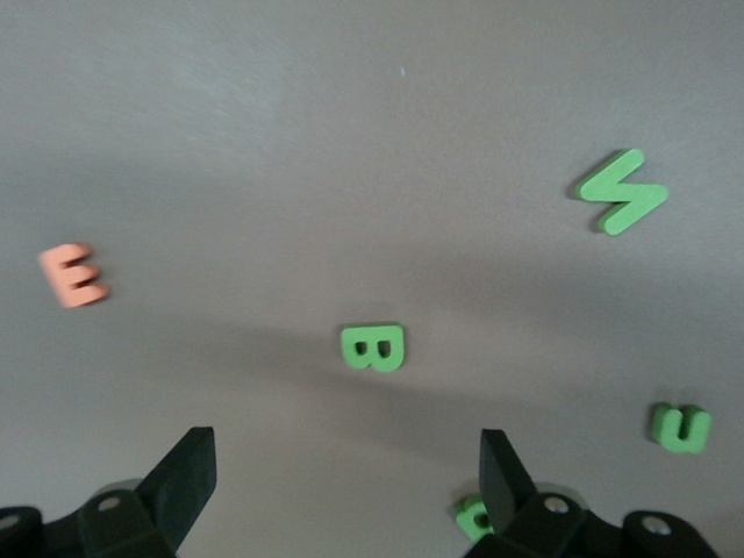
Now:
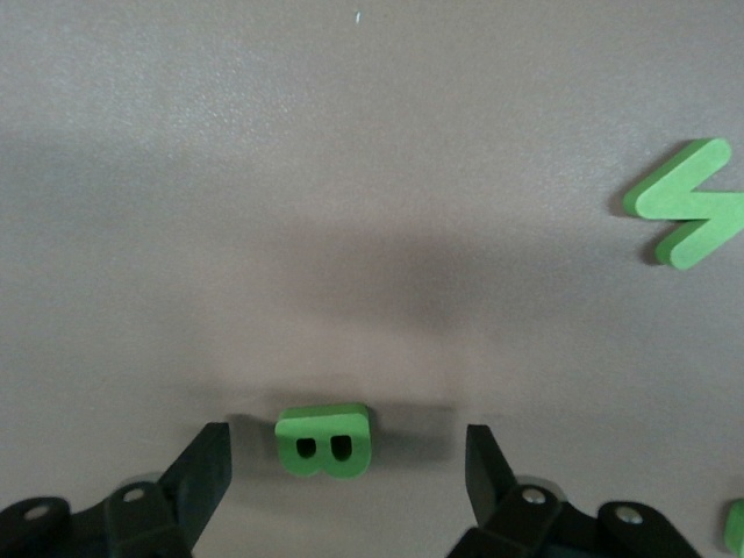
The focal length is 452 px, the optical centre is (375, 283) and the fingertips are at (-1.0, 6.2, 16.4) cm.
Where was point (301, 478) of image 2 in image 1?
[357, 369]
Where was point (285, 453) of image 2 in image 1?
[347, 351]
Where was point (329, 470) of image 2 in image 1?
[376, 364]
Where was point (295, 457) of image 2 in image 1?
[354, 354]
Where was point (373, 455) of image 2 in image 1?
[406, 356]
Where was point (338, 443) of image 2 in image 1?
[382, 346]
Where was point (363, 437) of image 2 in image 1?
[398, 343]
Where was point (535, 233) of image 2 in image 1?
[515, 210]
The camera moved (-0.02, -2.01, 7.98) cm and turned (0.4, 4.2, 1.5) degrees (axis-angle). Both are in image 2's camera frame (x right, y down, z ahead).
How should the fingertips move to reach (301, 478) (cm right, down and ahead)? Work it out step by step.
In image 1: (357, 369)
Lens distortion: small
Corrected for the turn = (357, 369) rotated by (-0.4, -4.2, -1.5) degrees = (326, 374)
Parallax in y = 374 − 478 = -104 px
Pixels from centre = 374 − 283 = 91 px
Depth = (focal length × move down − pixels from centre × move ahead) / parallax = (452 × (-2.01) − 91 × 7.98) / (-104) = (-908.52 − 726.18) / (-104) = -1634.7 / (-104) = 15.7 cm
Right of the camera = (x − centre x) × depth / focal length = (301 − 375) × 15.7 / 452 = -2.6 cm
Down from the camera = (y − centre y) × depth / focal length = (478 − 283) × 15.7 / 452 = 6.8 cm
Offset = (right, down, depth) − fingertips = (-2.6, 6.8, 15.7) − (-1.0, 6.2, 16.4) = (-1.6, 0.6, -0.7) cm
Would the fingertips close on that exact spot? yes
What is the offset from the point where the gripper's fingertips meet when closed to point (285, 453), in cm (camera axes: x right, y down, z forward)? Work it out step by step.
In image 1: (347, 351)
Lens distortion: small
Corrected for the turn = (347, 351) rotated by (-0.4, -4.2, -1.5) degrees = (315, 356)
Parallax in y = 356 − 453 = -97 px
Pixels from centre = 356 − 283 = 73 px
Depth = (focal length × move down − pixels from centre × move ahead) / parallax = (452 × (-2.01) − 73 × 7.98) / (-97) = (-908.52 − 582.54) / (-97) = -1491.06 / (-97) = 15.4 cm
Right of the camera = (x − centre x) × depth / focal length = (285 − 375) × 15.4 / 452 = -3.1 cm
Down from the camera = (y − centre y) × depth / focal length = (453 − 283) × 15.4 / 452 = 5.8 cm
Offset = (right, down, depth) − fingertips = (-3.1, 5.8, 15.4) − (-1.0, 6.2, 16.4) = (-2.1, -0.4, -1.0) cm
Would the fingertips close on that exact spot? maybe
